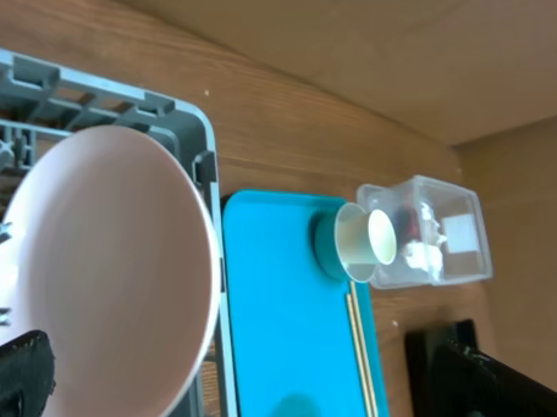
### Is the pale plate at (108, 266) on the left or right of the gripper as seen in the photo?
Left!

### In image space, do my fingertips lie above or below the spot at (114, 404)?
Above

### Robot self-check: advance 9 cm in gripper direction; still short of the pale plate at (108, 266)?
Yes

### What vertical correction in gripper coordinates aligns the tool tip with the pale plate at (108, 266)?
Down: 6.6 cm

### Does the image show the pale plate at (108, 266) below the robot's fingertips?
No

